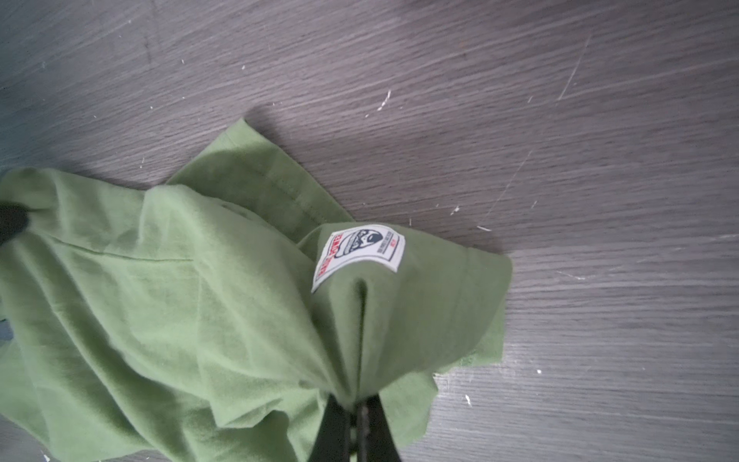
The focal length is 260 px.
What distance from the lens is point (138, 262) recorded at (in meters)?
0.19

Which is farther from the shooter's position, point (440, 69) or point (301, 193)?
point (301, 193)

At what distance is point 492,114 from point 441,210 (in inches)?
2.09

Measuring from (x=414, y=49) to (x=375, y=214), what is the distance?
88 millimetres

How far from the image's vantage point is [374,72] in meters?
0.15

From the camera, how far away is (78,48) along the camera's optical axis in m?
0.22

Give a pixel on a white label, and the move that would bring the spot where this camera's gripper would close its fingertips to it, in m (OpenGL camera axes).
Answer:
(358,256), offset (0.001, 0.042, -0.003)

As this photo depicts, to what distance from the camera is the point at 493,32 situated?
13.0 cm

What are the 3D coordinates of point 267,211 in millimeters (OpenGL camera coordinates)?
(-61, 13, -175)

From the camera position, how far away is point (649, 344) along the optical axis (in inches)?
4.97

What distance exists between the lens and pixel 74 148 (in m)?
0.24

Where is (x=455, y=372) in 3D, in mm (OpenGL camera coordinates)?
(59, -80, -156)

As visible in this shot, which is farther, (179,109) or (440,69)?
(179,109)

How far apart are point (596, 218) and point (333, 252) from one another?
0.13 metres

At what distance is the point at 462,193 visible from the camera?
143mm

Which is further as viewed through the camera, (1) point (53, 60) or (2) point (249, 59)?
(1) point (53, 60)

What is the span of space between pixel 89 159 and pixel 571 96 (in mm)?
362

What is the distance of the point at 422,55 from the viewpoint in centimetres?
14.0
